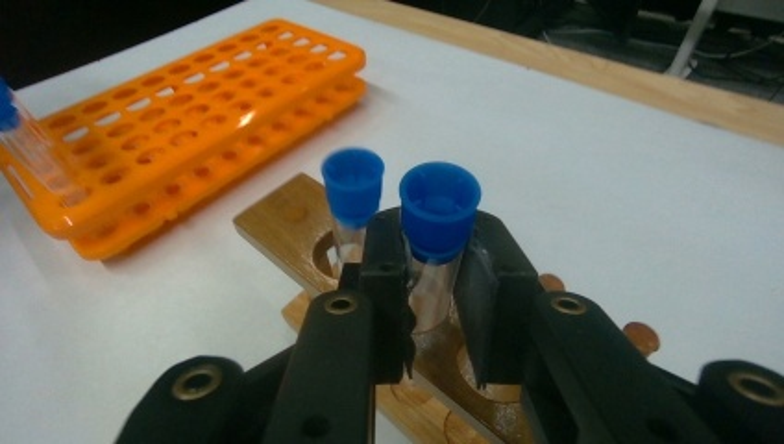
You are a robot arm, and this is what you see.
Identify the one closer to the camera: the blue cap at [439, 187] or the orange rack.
the blue cap
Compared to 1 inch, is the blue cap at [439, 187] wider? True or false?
false
